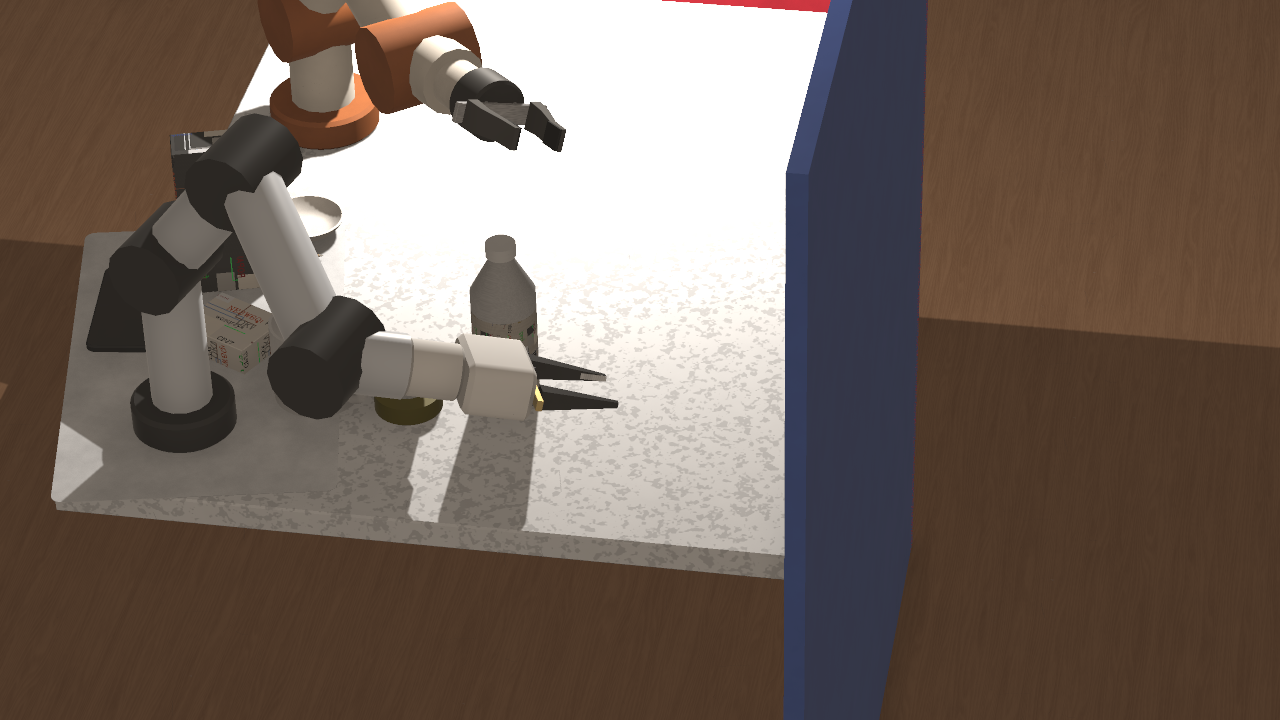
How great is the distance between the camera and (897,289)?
4.293 m

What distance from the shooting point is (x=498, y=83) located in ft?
12.179

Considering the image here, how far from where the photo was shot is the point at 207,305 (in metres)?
3.870

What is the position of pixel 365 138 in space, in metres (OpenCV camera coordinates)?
(-0.301, -0.243, 4.175)

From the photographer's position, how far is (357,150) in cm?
415.5

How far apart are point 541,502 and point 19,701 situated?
120.4 centimetres

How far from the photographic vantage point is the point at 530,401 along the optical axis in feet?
11.242

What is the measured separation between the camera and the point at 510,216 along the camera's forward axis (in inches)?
159.27

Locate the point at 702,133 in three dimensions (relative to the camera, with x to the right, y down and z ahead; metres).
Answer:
(0.068, -0.248, 4.170)

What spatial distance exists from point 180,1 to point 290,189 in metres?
1.924

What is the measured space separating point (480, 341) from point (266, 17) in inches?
31.18

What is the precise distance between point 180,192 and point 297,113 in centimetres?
31.9

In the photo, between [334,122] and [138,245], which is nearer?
[138,245]

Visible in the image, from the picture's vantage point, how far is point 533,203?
4065 millimetres

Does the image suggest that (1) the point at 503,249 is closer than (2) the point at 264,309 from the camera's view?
Yes

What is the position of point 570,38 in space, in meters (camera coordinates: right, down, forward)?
(-0.079, -0.366, 4.336)

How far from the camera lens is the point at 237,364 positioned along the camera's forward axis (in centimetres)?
382.2

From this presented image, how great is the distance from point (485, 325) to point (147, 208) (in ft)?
6.140

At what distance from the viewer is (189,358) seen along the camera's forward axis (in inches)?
144.92

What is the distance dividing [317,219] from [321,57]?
19.2 cm

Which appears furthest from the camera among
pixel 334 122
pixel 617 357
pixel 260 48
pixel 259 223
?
pixel 260 48

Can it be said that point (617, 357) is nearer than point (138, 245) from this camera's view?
No

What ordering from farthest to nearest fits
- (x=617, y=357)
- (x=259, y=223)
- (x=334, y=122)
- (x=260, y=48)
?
1. (x=260, y=48)
2. (x=334, y=122)
3. (x=617, y=357)
4. (x=259, y=223)
